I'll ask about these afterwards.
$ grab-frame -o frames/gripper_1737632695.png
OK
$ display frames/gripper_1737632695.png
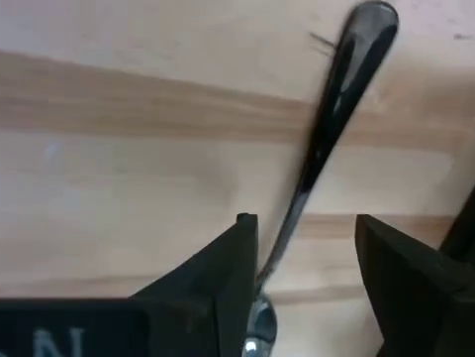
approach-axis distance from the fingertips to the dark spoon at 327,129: 1.2cm
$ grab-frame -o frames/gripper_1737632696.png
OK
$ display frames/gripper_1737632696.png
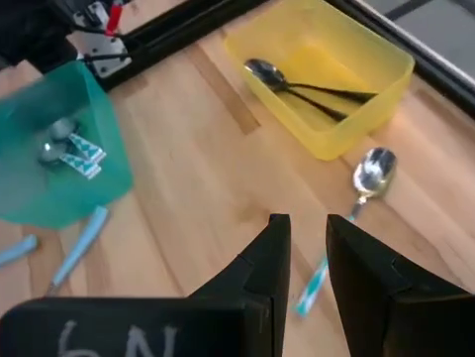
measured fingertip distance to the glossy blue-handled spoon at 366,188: 21.5cm
